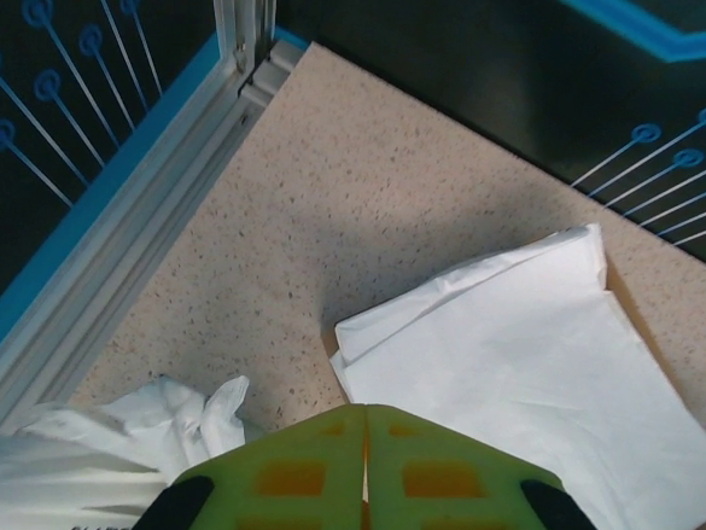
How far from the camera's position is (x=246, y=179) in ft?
1.172

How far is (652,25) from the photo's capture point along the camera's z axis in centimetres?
27.0

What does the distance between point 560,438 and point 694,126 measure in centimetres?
23.0

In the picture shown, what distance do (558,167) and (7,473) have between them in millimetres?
413

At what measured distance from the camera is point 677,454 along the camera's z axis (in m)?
0.307

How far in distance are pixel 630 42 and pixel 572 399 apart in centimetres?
23.1

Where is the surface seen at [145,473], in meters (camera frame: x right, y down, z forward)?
(-0.066, 0.066, 0.150)

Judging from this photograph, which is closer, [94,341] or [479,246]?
[94,341]

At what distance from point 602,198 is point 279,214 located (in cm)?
28.5

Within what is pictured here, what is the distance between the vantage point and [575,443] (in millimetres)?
303

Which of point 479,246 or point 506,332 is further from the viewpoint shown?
point 479,246

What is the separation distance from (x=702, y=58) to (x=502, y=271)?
0.173 meters

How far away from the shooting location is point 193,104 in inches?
15.34

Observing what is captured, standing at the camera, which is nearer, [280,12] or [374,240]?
[374,240]

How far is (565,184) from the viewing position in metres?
0.417

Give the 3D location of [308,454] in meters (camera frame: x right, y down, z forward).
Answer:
(-0.007, 0.028, 0.071)

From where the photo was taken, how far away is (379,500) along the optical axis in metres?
0.059

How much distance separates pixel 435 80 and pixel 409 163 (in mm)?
72

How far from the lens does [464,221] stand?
15.07 inches

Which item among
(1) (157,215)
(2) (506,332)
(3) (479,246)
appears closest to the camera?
(2) (506,332)

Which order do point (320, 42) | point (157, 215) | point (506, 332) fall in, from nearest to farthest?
point (506, 332) < point (157, 215) < point (320, 42)

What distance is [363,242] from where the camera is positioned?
36.1 cm

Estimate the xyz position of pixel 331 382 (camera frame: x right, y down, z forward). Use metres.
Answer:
(-0.015, 0.081, 0.329)
